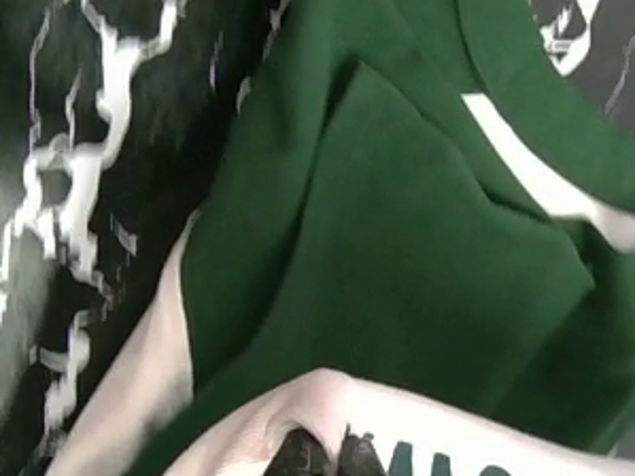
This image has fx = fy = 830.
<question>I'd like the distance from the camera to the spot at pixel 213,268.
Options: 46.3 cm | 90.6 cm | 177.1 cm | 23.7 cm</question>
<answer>23.7 cm</answer>
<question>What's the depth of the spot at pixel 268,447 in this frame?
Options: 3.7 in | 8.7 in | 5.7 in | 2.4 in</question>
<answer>5.7 in</answer>
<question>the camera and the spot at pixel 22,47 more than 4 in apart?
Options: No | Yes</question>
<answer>Yes</answer>
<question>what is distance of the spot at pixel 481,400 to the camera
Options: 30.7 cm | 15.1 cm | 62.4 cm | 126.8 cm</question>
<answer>30.7 cm</answer>
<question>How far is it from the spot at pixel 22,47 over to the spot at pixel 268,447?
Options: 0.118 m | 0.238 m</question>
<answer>0.118 m</answer>
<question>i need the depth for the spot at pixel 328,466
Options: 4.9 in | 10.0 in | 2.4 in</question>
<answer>4.9 in</answer>
